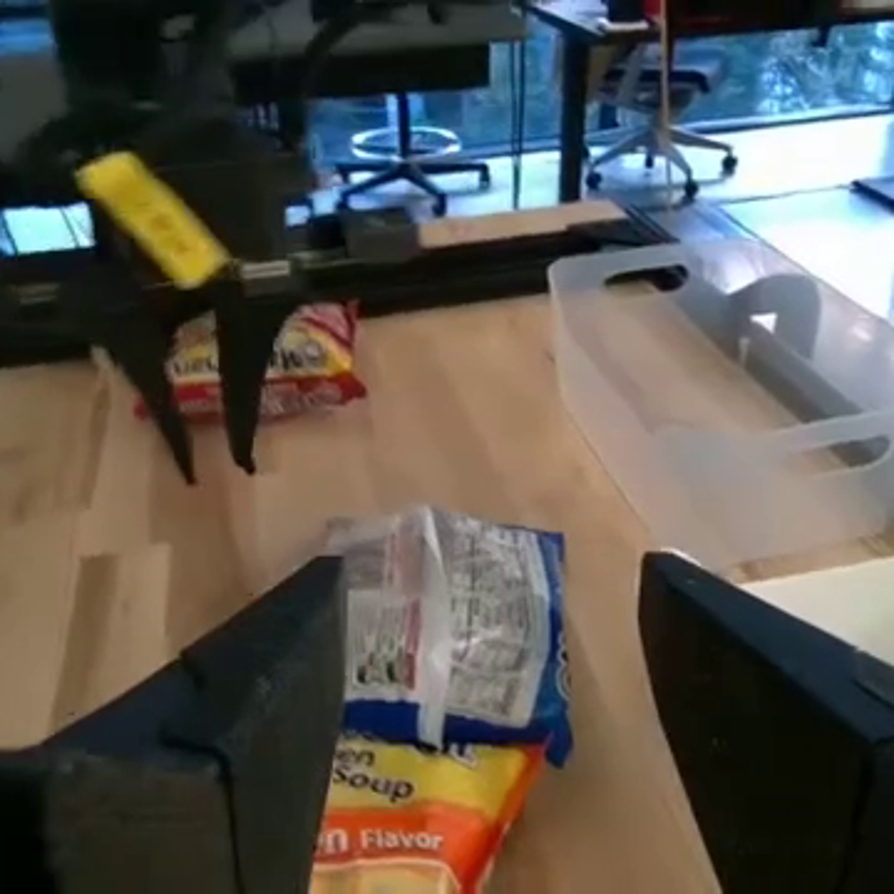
Horizontally, the gripper falls on this side of the red-and-yellow packet near (425,805) in the photo: right
In image terms, the vertical direction the red-and-yellow packet near (425,805) must move to reach the blue packet near (453,574) is up.
